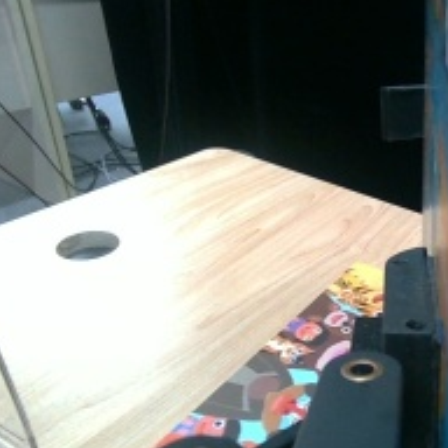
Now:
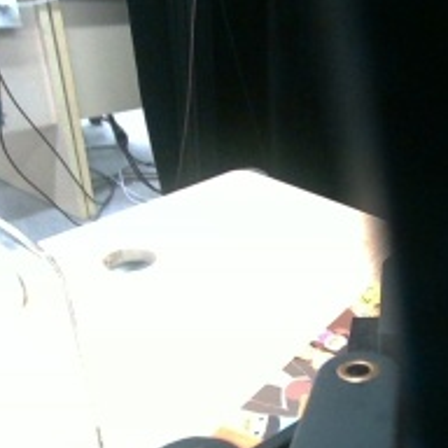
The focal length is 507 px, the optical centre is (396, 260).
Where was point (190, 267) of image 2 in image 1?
[153, 252]
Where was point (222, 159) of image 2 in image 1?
[204, 142]
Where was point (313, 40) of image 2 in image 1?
[296, 14]
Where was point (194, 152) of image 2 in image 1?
[176, 136]
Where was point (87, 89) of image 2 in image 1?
[61, 71]
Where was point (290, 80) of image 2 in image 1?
[273, 57]
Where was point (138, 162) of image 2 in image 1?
[121, 147]
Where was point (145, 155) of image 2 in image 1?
[127, 139]
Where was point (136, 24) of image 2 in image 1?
[106, 0]
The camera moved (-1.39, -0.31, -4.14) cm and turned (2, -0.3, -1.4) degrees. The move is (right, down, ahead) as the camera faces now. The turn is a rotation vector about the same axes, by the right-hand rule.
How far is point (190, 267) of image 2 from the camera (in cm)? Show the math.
Same point in image 1: (153, 252)
Lens distortion: small
Without the rotation = (153, 252) rotated by (-2, 0.3, 1.4) degrees = (156, 264)
Shift in x = 156 - 190 = -34 px
Pixels from centre = 156 - 396 = -240 px
Depth = (focal length × move right - pixels from centre × move ahead) / shift = (507 × (-1.39) - (-240) × (-4.14)) / (-34) = (-704.73 - 993.6) / (-34) = -1698.33 / (-34) = 50.0 cm
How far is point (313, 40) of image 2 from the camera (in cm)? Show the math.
Same point in image 1: (296, 14)
Lens distortion: small
Without the rotation = (296, 14) rotated by (-2, 0.3, 1.4) degrees = (306, 33)
Shift in x = 306 - 313 = -7 px, too small to triangulate
Estimated depth ≈ 145.3 cm
